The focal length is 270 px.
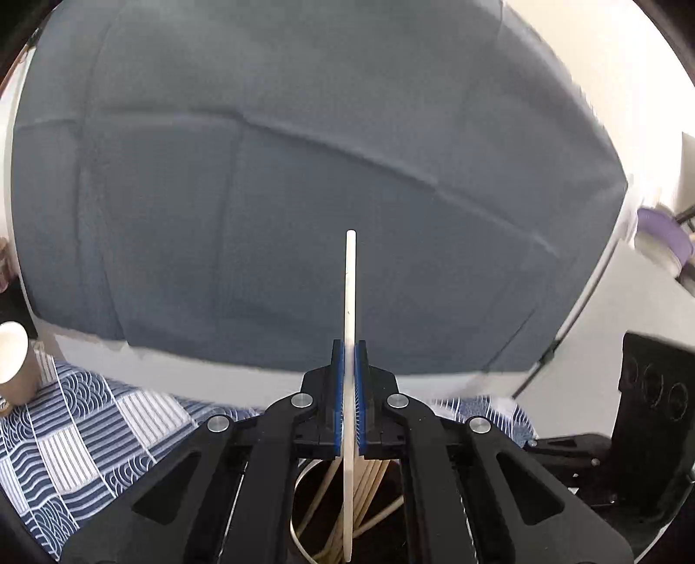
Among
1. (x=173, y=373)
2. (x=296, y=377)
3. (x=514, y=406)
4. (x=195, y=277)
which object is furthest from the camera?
(x=514, y=406)

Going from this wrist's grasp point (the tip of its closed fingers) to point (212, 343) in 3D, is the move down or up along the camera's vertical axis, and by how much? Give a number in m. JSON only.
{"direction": "down", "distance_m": 0.045}

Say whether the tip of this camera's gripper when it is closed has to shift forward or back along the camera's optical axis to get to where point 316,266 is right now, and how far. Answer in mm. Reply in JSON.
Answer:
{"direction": "forward", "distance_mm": 156}

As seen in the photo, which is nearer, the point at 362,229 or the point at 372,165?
the point at 372,165

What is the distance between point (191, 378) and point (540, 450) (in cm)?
39.1

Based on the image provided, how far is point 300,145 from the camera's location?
216 millimetres

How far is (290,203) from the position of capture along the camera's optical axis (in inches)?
9.59

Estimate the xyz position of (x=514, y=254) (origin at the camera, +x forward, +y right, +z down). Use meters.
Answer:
(0.352, 0.259, -0.042)

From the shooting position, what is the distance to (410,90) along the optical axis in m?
0.206

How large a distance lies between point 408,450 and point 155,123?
289 mm

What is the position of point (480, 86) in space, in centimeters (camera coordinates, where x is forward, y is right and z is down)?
(21.0, 15.0, -21.9)

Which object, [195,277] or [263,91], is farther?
[195,277]

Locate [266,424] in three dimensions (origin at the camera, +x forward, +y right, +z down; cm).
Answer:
(6.1, -2.1, 3.8)

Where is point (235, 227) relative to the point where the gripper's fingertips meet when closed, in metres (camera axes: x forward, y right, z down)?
(0.112, -0.108, -0.089)

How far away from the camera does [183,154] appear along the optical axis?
190 millimetres

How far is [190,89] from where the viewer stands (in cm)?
15.9

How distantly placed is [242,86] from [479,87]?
0.805ft

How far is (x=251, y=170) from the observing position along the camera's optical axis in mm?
217

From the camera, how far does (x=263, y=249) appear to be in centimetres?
26.2

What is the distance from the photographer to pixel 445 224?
0.295 metres

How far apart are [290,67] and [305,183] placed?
115 mm

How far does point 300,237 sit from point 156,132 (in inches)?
7.27

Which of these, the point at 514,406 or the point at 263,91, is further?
the point at 514,406

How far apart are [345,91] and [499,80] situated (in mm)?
192

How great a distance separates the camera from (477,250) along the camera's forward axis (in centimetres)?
32.8

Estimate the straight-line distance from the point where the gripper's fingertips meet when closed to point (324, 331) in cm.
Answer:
21.5

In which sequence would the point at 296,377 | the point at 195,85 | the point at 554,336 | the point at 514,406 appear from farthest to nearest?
the point at 554,336 > the point at 514,406 > the point at 296,377 > the point at 195,85
